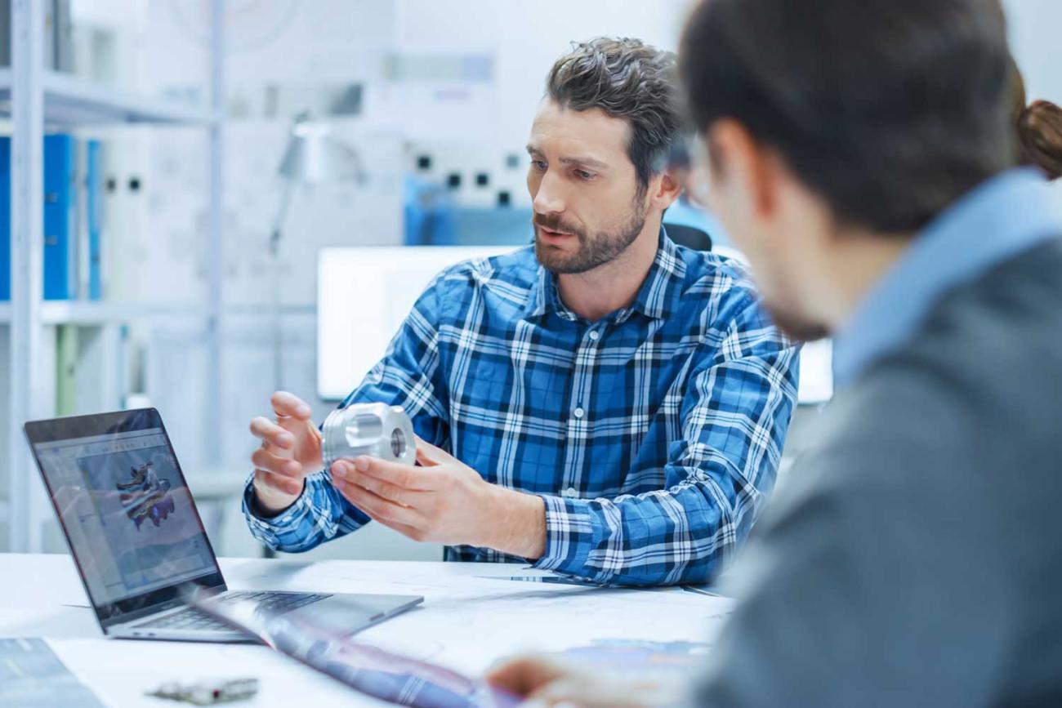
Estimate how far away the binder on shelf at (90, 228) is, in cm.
229.9
